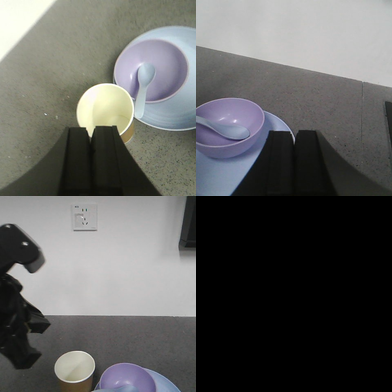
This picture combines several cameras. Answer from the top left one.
the spot at pixel <168, 125> camera range - 15 inches
the pale spoon @ <143, 87> vs the spot at pixel <52, 142> farther - The spot at pixel <52, 142>
spatial distance the spot at pixel <139, 86> to the spot at pixel <155, 86> - 2 inches
range the lilac bowl @ <164, 65> to the brown paper cup @ <105, 111> - 6 inches
viewer distance to the lilac bowl @ <164, 65> - 17 inches
depth to the brown paper cup @ <105, 111> - 15 inches
